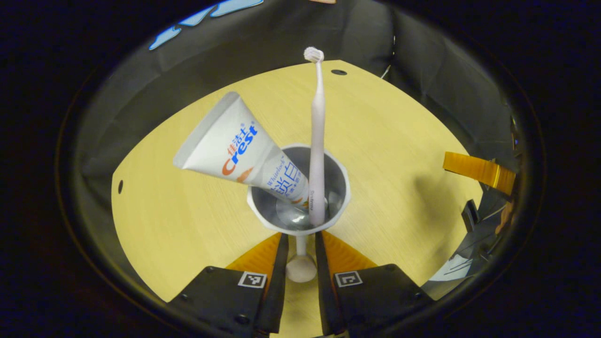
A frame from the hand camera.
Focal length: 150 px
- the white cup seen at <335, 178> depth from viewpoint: 0.126 metres
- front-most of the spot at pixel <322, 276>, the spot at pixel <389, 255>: the spot at pixel <322, 276>
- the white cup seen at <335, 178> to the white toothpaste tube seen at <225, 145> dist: 0.096 metres
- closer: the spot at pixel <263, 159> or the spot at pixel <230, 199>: the spot at pixel <263, 159>
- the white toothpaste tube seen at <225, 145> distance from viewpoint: 0.055 metres
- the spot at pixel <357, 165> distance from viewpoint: 0.192 metres
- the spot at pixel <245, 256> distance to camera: 0.084 metres
